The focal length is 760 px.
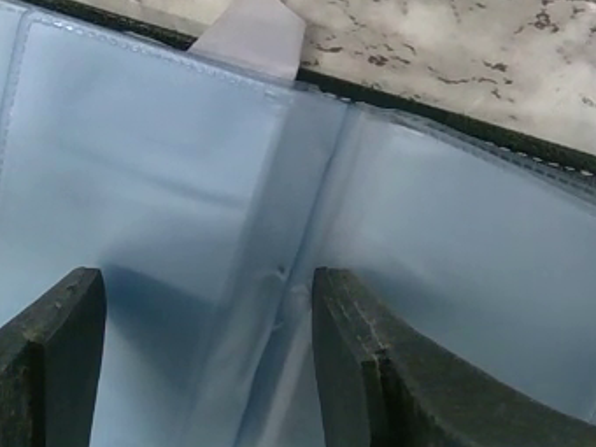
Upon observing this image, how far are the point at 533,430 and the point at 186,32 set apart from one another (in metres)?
0.10

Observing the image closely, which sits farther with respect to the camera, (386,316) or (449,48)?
(449,48)

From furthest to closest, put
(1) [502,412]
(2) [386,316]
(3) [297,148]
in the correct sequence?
(3) [297,148] → (2) [386,316] → (1) [502,412]

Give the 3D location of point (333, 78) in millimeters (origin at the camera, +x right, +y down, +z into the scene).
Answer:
(7, -28, 144)

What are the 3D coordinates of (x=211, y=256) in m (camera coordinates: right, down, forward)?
(-0.017, 0.006, 0.145)

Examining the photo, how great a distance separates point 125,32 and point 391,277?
69 millimetres

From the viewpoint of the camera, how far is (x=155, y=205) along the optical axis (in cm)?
14.3

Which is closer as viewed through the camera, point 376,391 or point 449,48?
point 376,391

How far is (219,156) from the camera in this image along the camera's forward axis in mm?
139

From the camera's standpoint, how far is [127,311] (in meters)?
0.15

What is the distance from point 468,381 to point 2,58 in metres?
0.10

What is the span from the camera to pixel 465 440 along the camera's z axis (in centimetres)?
6.9

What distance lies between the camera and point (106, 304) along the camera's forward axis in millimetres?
144

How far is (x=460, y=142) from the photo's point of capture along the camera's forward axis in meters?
0.14

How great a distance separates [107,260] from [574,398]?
93 mm

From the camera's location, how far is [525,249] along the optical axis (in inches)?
5.53

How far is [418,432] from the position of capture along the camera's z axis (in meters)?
0.07

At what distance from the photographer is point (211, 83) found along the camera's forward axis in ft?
0.45

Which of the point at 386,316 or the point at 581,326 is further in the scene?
the point at 581,326

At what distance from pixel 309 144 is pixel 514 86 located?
0.127 ft

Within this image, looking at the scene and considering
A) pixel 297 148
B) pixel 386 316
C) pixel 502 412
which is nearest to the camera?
pixel 502 412

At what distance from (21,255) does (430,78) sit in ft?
0.29

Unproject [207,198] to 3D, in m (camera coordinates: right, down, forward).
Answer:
(-0.017, -0.005, 0.141)
